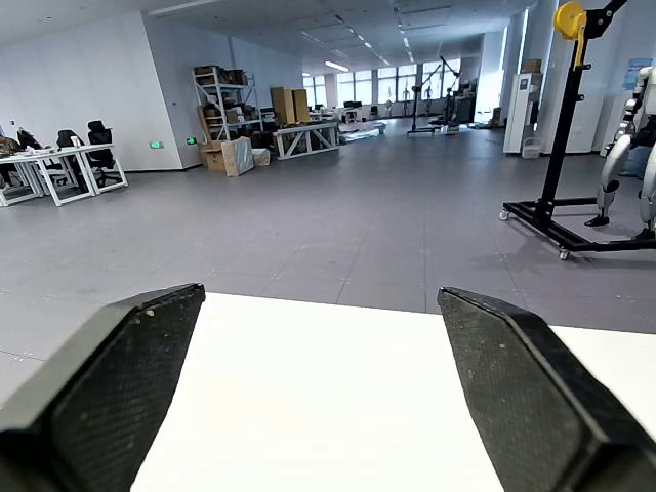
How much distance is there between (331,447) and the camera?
0.28m

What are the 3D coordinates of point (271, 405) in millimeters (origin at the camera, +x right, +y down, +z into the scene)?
(-59, 142, 322)

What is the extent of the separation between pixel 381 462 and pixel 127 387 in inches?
10.15

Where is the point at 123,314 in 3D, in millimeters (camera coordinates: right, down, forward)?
(-45, 10, 68)

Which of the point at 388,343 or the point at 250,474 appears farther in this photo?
the point at 388,343

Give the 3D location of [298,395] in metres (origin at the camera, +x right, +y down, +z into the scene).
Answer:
(-0.031, 0.135, 0.331)

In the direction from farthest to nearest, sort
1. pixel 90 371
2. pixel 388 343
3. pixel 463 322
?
pixel 388 343 → pixel 463 322 → pixel 90 371

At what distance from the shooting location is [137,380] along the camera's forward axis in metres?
0.07

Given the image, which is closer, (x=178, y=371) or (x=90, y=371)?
(x=90, y=371)

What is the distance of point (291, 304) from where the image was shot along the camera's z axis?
1.567ft

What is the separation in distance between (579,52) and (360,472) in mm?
2496

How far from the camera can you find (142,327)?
70mm

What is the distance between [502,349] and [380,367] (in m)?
0.30

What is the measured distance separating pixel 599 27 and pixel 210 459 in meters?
2.62

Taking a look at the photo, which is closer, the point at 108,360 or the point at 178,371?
the point at 108,360

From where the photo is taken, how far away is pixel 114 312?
6.9 centimetres

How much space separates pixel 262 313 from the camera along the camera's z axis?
46.4 cm

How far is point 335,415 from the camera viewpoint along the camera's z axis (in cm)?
30.6

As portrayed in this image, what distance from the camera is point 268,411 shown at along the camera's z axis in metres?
0.32

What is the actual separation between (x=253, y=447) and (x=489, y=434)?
0.877ft

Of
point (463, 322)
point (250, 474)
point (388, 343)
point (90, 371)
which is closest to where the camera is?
point (90, 371)

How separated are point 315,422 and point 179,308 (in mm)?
259

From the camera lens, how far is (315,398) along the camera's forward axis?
1.071ft
